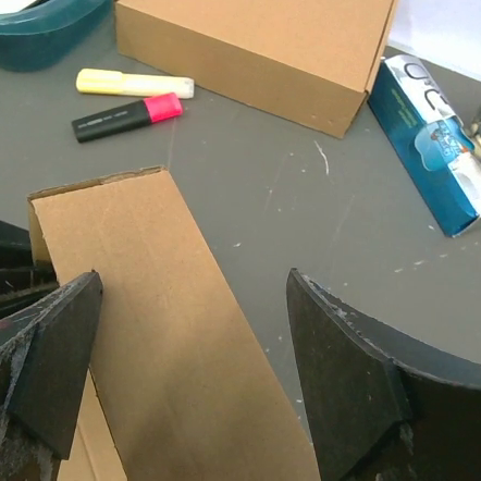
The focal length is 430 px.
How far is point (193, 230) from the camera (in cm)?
17.5
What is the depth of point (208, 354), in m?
0.150
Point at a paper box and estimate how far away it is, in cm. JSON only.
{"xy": [283, 37], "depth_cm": 40.8}
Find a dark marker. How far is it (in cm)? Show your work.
Position in the image: (152, 110)
Edges: (74, 133), (179, 102)
Size in the image = √((179 − 74)² + (133 − 102)²) = 109 px
Physical size ≈ 10.5 cm
Depth = focal length × physical size ÷ size in the image = 430 × 10.5 ÷ 109 = 41.4 cm
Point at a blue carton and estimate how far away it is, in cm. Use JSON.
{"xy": [423, 127], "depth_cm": 41.1}
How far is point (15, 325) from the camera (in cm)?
9.6
